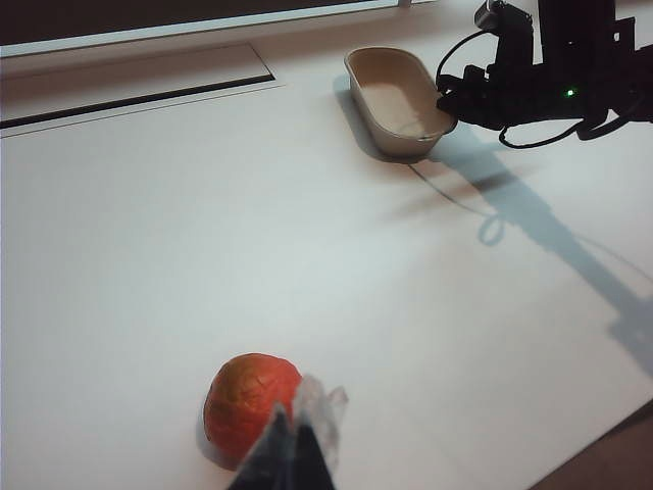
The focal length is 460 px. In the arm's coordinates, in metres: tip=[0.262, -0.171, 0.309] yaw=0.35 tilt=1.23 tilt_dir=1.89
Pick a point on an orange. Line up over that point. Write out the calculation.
Orange: pixel (252, 382)
Going straight down, the gripper lands: below the image
Offset right in the image ≈ -0.027 m
Offset up in the image ≈ 0.105 m
Image right, in the arm's axes = (cos(yaw), sin(yaw)) = (cos(0.35), sin(0.35)) = (0.939, 0.343)
Image up, in the arm's axes = (-sin(yaw), cos(yaw)) = (-0.343, 0.939)
Move = offset right × image right + offset up × image up = -0.027 × (0.939, 0.343) + 0.105 × (-0.343, 0.939) = (-0.061, 0.089) m
Target = tip + move = (0.262, -0.171) + (-0.061, 0.089) = (0.201, -0.082) m
Distance to move = √((-0.061)² + 0.089²) = 0.108 m
Lined up already (within 0.02 m)? 0.108 ≥ 0.02, so no
